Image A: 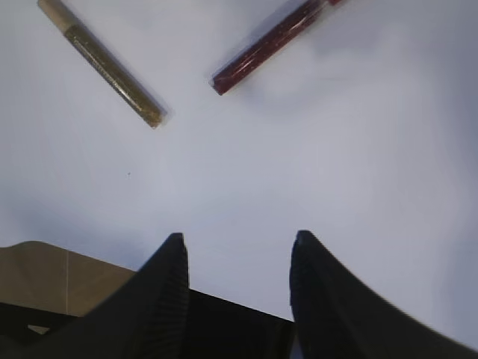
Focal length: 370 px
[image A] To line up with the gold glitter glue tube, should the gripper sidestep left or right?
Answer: left
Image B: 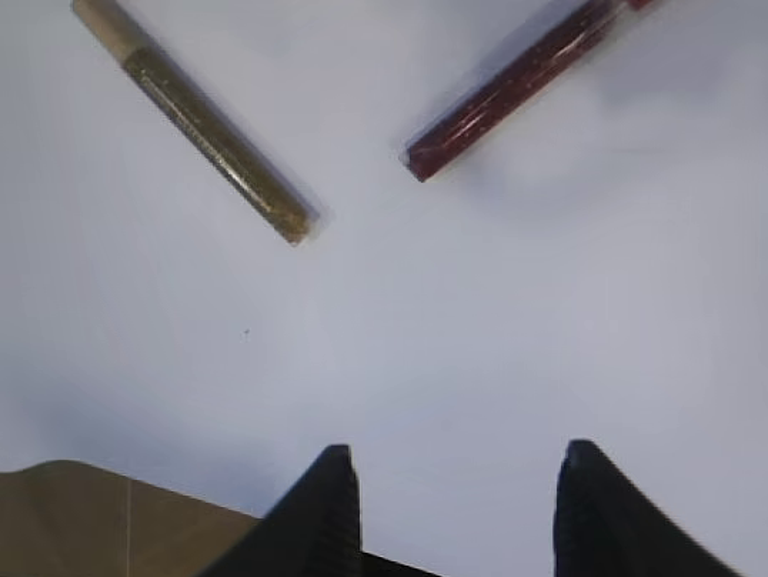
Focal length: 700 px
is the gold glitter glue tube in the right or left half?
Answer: left
